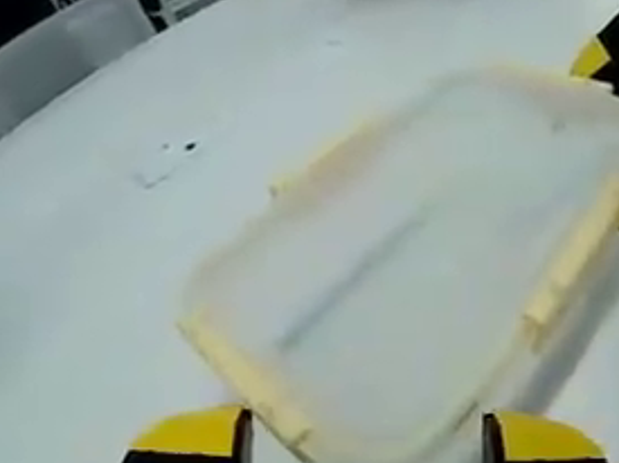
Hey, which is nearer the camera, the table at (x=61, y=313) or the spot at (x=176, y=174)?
The table at (x=61, y=313)
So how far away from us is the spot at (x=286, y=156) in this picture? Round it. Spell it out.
Thirty-four centimetres
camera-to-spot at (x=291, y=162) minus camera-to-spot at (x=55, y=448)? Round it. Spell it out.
Twelve centimetres
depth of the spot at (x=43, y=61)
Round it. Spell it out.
Eighty-three centimetres
